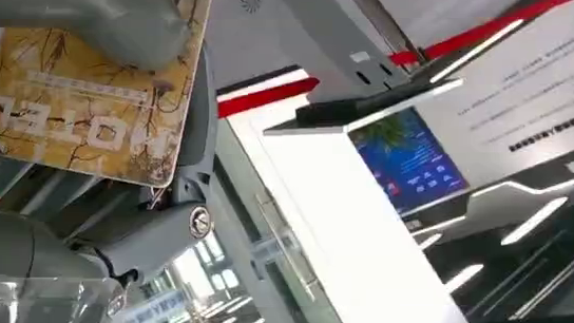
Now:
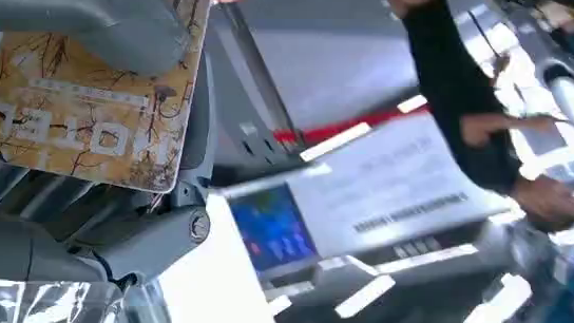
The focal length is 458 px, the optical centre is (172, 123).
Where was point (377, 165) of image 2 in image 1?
[525, 72]
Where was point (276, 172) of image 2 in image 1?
[398, 100]
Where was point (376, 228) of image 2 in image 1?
[536, 144]
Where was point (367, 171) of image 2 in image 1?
[514, 82]
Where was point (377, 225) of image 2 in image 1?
[537, 140]
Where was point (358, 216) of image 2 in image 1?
[510, 134]
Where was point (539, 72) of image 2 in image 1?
out of view
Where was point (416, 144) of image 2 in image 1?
out of view
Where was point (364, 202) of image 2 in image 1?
[515, 117]
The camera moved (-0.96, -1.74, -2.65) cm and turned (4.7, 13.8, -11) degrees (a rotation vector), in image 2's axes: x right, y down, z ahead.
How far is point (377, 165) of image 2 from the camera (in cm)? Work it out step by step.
In image 1: (525, 72)
Lens distortion: small
Without the rotation = (525, 72) rotated by (-4.7, -13.8, 11) degrees = (374, 163)
Disparity in x = 374 - 377 = -3 px, too small to triangulate
Estimated depth ≈ 680.4 cm
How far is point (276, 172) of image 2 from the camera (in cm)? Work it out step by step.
In image 1: (398, 100)
Lens distortion: small
Without the rotation = (398, 100) rotated by (-4.7, -13.8, 11) degrees = (271, 168)
Disparity in x = 271 - 276 = -5 px, too small to triangulate
Estimated depth ≈ 129.5 cm
